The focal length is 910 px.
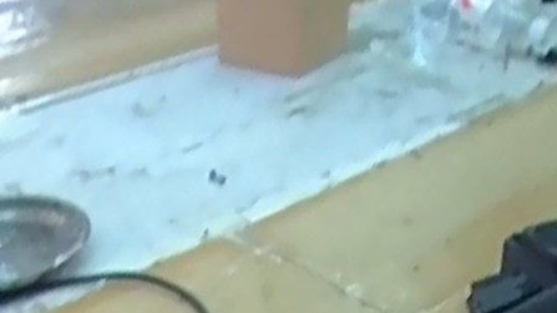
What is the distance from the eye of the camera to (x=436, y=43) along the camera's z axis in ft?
3.662

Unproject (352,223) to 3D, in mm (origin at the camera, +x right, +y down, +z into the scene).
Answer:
(60, 55, 747)

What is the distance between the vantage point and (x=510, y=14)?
3.758 feet

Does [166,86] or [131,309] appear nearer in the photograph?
[131,309]

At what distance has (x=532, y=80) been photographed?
103.9 cm

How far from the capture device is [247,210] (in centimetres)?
77.9

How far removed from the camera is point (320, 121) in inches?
36.56

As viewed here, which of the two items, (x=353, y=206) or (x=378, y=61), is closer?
(x=353, y=206)

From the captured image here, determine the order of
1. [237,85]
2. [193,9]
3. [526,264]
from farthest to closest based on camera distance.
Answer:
[193,9]
[237,85]
[526,264]

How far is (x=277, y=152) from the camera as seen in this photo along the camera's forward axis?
2.859 feet

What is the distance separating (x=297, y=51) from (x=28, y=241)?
41.7 cm

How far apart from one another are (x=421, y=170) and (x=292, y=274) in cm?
21.6

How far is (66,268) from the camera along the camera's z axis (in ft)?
2.185

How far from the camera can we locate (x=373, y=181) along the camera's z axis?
0.815 meters

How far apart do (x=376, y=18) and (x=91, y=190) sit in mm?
533

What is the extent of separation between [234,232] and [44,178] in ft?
0.664

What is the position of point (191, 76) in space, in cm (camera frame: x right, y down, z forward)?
(-10.1, -9.3, 105.9)

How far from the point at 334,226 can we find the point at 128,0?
75.1 cm

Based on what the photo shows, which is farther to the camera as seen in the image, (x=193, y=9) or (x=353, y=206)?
(x=193, y=9)

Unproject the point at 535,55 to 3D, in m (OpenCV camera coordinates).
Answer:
(0.313, -0.123, 1.113)

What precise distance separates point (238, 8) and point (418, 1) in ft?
0.878

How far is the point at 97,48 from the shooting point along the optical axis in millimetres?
1196

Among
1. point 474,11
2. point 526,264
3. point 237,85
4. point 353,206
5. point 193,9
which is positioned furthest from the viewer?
point 193,9
